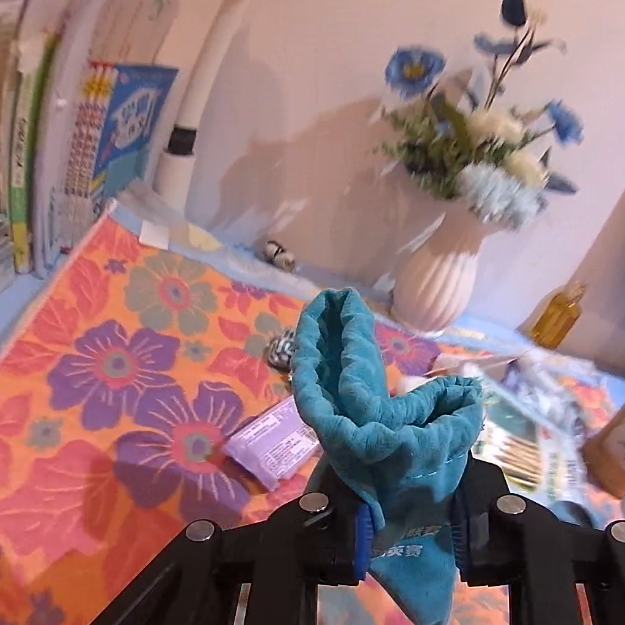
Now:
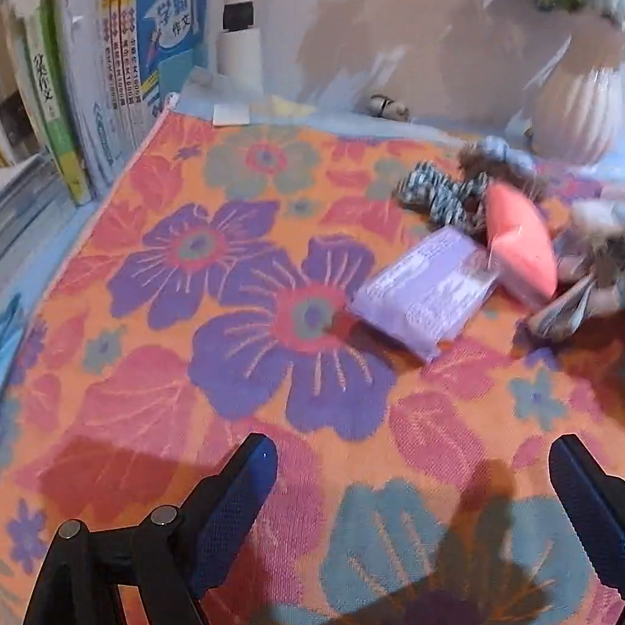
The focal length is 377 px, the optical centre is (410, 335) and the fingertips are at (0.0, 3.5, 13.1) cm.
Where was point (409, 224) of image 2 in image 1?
[272, 382]
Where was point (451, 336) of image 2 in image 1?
[287, 476]
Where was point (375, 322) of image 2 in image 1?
[239, 460]
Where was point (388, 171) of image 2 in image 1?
[265, 328]
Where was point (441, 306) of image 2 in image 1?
[282, 456]
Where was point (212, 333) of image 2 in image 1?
[129, 443]
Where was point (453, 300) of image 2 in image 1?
[290, 453]
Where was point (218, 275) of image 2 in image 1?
[133, 396]
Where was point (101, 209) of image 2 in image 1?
[42, 298]
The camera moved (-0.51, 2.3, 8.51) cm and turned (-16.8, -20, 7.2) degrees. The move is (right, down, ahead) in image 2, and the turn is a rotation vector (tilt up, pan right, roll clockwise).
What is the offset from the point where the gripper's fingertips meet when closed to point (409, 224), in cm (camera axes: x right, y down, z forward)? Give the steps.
Match in image 1: (272, 382)
Lens distortion: too large to triangulate
Depth by eye: about 22.1 cm
Right of the camera: about -0.1 cm
Down from the camera: about -6.7 cm
From the fingertips = (right, down, depth) - fingertips = (-0.1, -6.7, 22.1) - (0.0, 3.5, 13.1) = (-0.1, -10.2, 9.0) cm
If I closed now, would that point be between the fingertips? no
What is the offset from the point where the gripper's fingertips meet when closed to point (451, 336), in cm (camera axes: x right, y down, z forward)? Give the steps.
Match in image 1: (287, 476)
Lens distortion: too large to triangulate
Depth by eye: about 15.2 cm
Right of the camera = (x - centre x) * depth / focal length = (451 - 410) * 15.2 / 377 = 1.7 cm
Down from the camera = (y - centre y) * depth / focal length = (336 - 335) * 15.2 / 377 = 0.0 cm
From the fingertips = (right, down, depth) - fingertips = (1.7, 0.0, 15.2) - (0.0, 3.5, 13.1) = (1.7, -3.5, 2.1) cm
If I closed now, would that point be between the fingertips? no
